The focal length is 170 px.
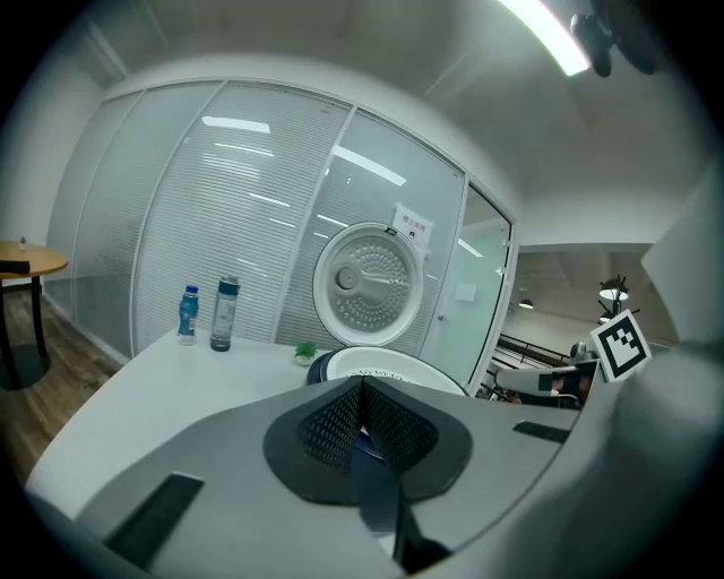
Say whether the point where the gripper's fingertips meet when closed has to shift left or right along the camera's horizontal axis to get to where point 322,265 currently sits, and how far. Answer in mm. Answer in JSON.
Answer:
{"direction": "left", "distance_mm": 75}

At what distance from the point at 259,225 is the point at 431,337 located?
4.748 ft

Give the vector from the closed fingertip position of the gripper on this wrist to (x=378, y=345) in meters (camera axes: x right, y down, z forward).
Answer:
(0.032, 0.067, 0.260)

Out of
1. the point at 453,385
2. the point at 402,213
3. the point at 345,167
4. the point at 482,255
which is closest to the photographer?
the point at 453,385

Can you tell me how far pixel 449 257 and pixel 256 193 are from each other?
143.2cm

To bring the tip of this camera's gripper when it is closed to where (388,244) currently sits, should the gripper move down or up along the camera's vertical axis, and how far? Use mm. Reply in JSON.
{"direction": "up", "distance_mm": 158}

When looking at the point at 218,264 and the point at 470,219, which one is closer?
the point at 218,264

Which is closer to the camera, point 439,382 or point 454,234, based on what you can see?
point 439,382

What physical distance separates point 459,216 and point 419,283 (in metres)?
1.25

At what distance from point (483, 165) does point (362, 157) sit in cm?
135.5

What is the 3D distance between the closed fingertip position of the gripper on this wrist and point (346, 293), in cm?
23.5

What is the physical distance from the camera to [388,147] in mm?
1026

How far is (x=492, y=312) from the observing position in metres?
1.63

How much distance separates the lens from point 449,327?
1.77 meters

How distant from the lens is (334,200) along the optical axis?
3.183ft

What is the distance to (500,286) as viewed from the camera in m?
1.60

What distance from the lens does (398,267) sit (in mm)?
390

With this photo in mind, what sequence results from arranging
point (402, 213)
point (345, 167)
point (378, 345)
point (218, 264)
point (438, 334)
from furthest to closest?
1. point (438, 334)
2. point (402, 213)
3. point (345, 167)
4. point (218, 264)
5. point (378, 345)

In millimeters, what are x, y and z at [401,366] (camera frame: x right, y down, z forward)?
(83, 155, 331)

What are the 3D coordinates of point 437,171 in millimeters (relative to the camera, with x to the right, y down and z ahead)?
(628, -990, 1163)

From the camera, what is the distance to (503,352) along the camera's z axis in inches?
63.08

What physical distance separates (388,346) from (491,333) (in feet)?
4.15

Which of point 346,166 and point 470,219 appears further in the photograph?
point 470,219

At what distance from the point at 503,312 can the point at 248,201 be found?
246.0 cm

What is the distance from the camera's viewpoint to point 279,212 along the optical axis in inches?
34.80

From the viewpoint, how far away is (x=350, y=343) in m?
0.34

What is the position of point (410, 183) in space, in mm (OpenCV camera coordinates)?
(362, -794, 1106)
